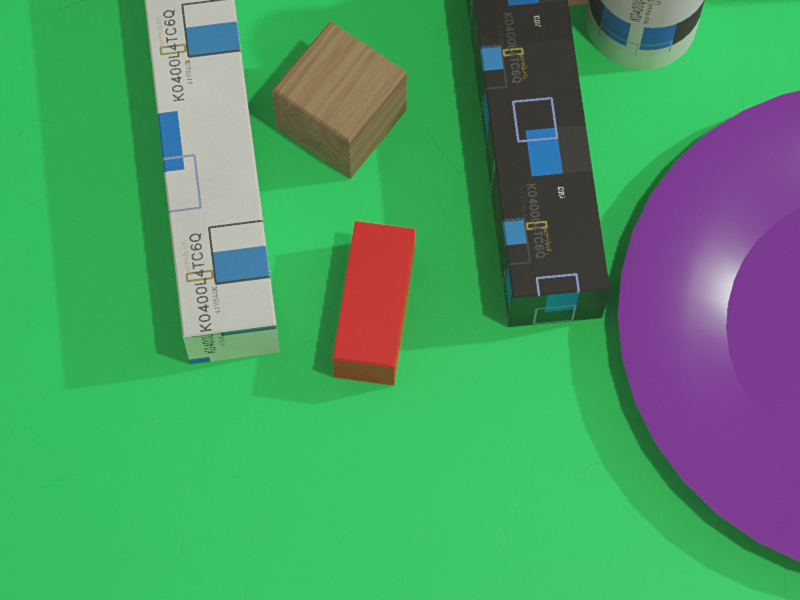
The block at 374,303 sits 97.3 centimeters from the camera.
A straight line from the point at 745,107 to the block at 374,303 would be 20.5 centimeters long.
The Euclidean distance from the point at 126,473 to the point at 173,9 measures 21.2 centimeters.
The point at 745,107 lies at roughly 103.6 centimeters from the camera.
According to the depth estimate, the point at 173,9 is 100.9 centimeters from the camera.
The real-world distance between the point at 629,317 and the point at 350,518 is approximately 15.2 centimeters.
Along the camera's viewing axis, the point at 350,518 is 96.8 centimeters out.
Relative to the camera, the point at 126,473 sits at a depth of 97.4 centimeters.
